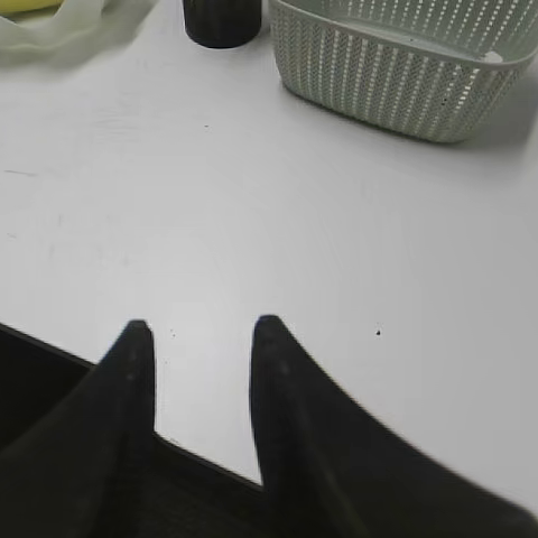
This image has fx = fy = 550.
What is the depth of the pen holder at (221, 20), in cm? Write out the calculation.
True span ≈ 7.1 cm
Opposite edges: (185, 24), (260, 24)
Span in the image = 260 − 185 = 75 px
Depth = focal length × true span ÷ span in the image = 550 × 7.1 ÷ 75 = 52.1 cm
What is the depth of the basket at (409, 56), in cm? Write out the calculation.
True span ≈ 18.0 cm
Opposite edges: (279, 71), (523, 71)
Span in the image = 523 − 279 = 244 px
Depth = focal length × true span ÷ span in the image = 550 × 18.0 ÷ 244 = 40.6 cm
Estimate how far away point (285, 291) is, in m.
0.376
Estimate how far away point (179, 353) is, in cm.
35.6
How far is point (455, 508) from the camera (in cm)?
5.8
